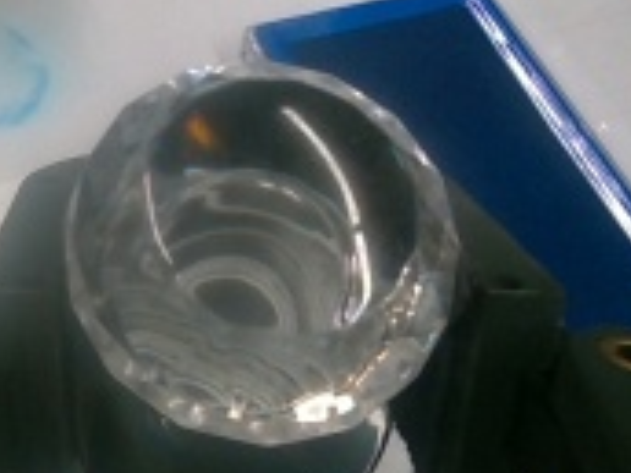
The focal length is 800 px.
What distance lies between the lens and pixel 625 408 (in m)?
0.071

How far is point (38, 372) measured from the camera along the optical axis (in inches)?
2.93

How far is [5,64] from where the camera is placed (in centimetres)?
23.7

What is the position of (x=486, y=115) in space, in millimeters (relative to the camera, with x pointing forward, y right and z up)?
(256, 51, 37)

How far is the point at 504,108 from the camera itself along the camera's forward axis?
0.259 metres

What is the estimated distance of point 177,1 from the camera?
0.874 feet

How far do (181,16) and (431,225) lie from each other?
0.199m

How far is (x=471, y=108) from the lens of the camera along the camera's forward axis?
256mm

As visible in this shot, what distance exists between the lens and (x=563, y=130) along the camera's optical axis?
0.258 metres

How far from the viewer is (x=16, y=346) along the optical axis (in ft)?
0.241

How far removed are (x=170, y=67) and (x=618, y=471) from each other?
211 mm

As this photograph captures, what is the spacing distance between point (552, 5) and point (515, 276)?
251mm

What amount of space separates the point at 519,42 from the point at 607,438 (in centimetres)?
22.2

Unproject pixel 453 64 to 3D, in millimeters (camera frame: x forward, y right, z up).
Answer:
(263, 42, 55)

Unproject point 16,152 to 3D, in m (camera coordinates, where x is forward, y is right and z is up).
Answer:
(0.224, -0.088, 0.025)

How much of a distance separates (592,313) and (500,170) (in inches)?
1.86

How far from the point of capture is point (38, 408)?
75 mm
